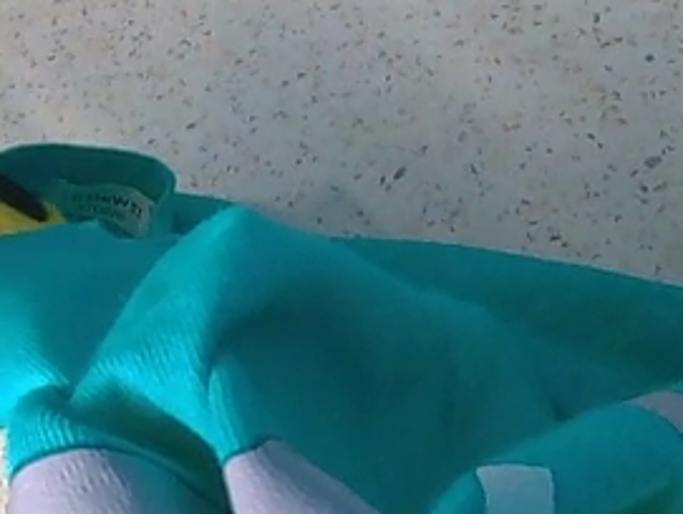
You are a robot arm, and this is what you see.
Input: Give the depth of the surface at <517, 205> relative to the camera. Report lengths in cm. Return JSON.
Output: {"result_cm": 33.6}
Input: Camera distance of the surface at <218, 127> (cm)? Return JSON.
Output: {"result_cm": 39.5}
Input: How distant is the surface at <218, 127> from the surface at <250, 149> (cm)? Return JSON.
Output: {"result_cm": 2.0}
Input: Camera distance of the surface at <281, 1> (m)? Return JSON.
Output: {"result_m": 0.409}
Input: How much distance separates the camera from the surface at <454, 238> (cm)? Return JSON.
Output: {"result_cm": 33.9}
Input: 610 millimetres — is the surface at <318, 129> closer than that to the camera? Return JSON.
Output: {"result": true}
